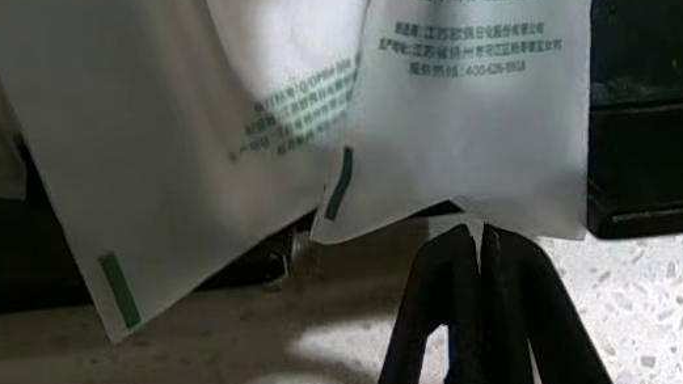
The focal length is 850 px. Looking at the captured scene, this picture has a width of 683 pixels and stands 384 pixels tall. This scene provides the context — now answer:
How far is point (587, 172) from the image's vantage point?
123 millimetres

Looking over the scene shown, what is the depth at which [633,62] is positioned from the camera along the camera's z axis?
15.5 centimetres

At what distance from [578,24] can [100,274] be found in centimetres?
7.2

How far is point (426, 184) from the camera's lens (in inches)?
5.12

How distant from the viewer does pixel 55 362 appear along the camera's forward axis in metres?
0.183

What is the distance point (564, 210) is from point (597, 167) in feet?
0.038

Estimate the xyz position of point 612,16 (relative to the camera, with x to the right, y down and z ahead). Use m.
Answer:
(0.048, -0.031, 0.153)

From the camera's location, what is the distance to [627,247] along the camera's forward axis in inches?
7.18

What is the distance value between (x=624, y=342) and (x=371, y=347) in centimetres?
5.9

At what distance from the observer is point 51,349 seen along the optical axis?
7.18 inches

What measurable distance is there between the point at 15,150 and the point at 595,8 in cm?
9.9

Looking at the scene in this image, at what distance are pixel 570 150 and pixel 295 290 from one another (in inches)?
3.03

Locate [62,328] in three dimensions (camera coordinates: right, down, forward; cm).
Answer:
(-5.8, 2.9, 18.1)

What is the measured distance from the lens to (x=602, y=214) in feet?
0.381

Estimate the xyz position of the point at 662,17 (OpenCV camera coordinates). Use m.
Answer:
(0.057, -0.031, 0.153)

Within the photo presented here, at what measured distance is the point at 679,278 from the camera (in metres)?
0.186

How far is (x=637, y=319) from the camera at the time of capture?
0.190 m

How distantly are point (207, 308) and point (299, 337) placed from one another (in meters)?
0.021
